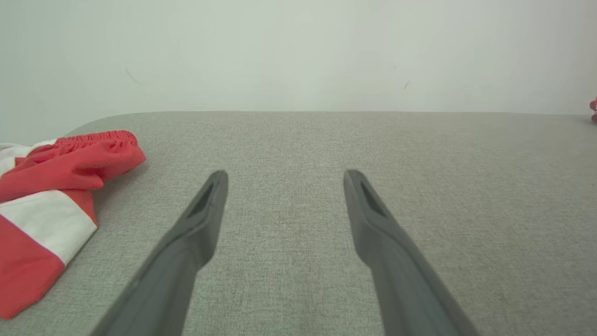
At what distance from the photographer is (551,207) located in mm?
262

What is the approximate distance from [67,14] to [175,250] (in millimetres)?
681

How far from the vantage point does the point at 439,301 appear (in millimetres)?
62

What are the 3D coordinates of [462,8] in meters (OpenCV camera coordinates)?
(0.310, -0.303, 0.544)

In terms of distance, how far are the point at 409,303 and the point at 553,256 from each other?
23.3 cm

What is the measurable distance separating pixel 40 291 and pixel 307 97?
1.755 ft

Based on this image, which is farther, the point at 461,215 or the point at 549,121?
the point at 549,121

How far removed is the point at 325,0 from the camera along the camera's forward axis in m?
0.525

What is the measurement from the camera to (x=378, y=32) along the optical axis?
1.830ft

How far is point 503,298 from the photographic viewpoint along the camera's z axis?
193mm

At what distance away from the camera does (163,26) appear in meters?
0.527

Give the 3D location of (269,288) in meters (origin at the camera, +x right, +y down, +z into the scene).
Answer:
(-0.020, 0.083, 0.193)

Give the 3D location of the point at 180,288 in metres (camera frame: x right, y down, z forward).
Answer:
(-0.029, 0.030, 0.068)

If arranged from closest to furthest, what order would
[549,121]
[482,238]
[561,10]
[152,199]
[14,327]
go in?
[14,327] → [482,238] → [152,199] → [549,121] → [561,10]

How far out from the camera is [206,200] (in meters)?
0.088

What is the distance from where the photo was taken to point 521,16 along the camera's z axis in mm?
555

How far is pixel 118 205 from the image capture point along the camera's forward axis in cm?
25.1

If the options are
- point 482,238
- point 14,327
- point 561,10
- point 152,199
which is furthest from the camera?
point 561,10

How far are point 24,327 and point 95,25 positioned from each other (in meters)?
0.565

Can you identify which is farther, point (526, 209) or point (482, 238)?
point (526, 209)

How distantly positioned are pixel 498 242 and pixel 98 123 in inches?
22.53

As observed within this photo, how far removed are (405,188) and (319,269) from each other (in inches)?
4.94

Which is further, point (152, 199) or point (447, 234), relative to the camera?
point (152, 199)
